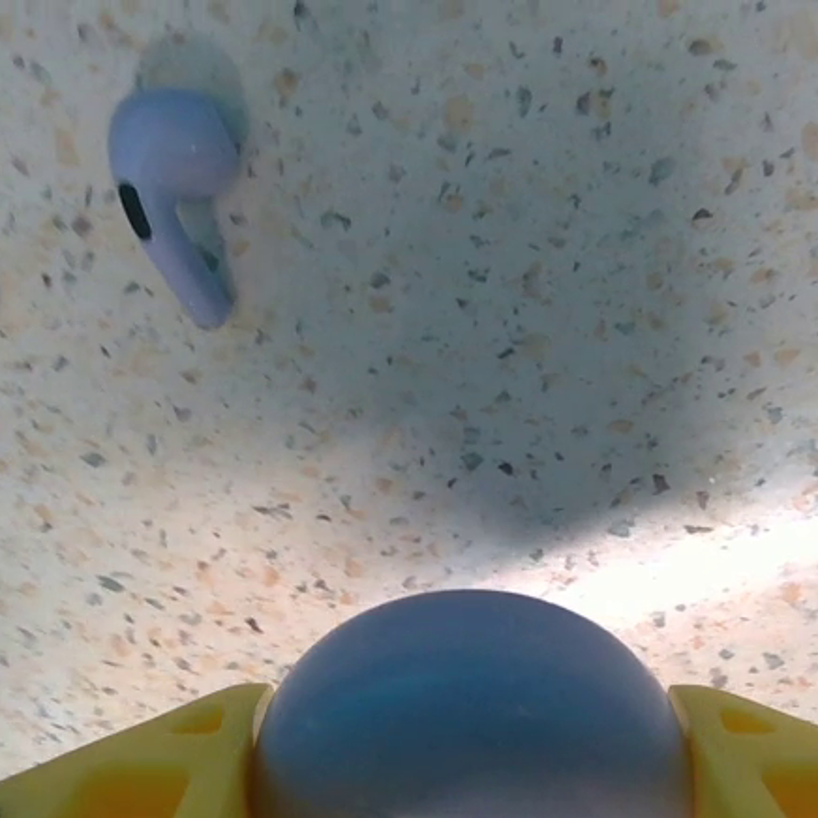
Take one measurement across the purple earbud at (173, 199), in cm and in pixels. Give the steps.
Physical span ≈ 2.7 cm
Endpoints: (173, 89), (173, 291)
Span in the image = 291 − 89 = 202 px
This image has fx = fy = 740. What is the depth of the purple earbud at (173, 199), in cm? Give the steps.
Distance from the camera = focal length × physical span / span in the image = 740 × 2.7 / 202 = 9.9 cm
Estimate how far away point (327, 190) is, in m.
0.11
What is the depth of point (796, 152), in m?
0.10
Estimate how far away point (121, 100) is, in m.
0.11
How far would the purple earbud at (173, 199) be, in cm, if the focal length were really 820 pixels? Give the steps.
Distance from the camera = focal length × physical span / span in the image = 820 × 2.7 / 202 = 11.0 cm
